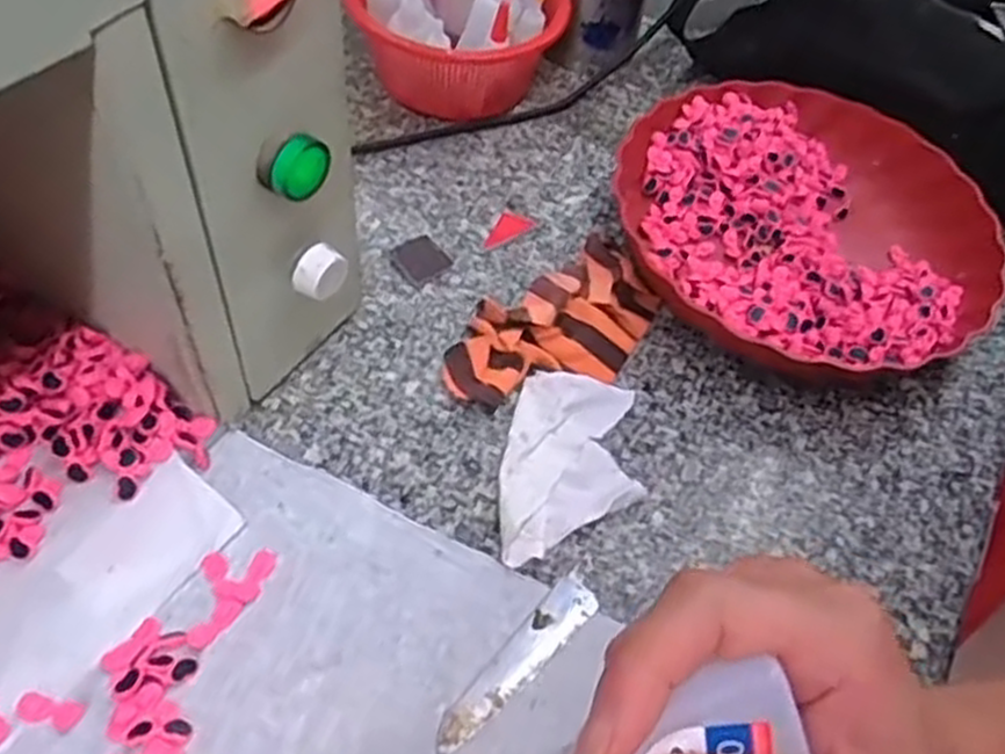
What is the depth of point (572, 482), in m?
0.444
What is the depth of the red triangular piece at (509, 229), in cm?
55.7
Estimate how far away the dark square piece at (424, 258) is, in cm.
53.0
